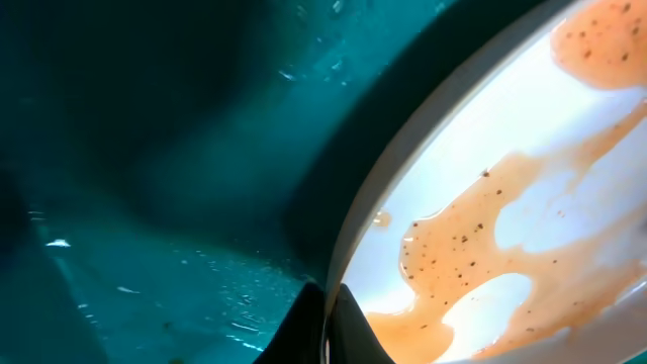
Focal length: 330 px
(1) Let me know the depth of the point at <135, 247>. (Unit: inches) Answer in JSON.
Solution: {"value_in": 3.1}
(2) Give me the range from the camera to the point at <192, 279>. (Unit: inches) Answer in JSON.
Solution: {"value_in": 3.5}
(3) Is the point at <35, 72> more in the foreground than the point at <535, 232>? Answer in JSON.
Solution: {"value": true}
(4) Please report the distance between the lens and the point at <399, 188>. (Unit: inches) Answer in JSON.
Solution: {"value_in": 3.0}
(5) Which one is deeper in the image, the point at <147, 88> or the point at <438, 237>? Answer in JSON.
Solution: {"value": "point at <438, 237>"}
